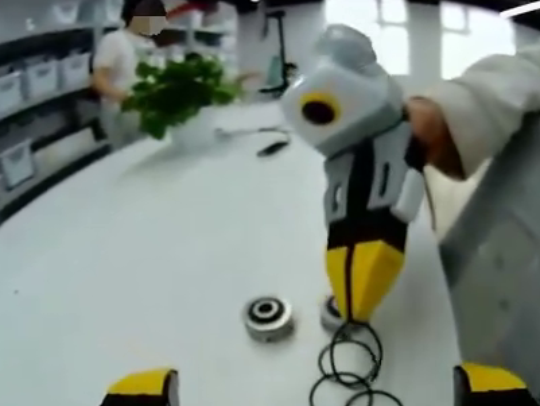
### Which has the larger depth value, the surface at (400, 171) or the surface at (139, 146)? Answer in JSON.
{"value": "surface at (139, 146)"}

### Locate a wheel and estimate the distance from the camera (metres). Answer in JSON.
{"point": [270, 316], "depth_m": 0.215}

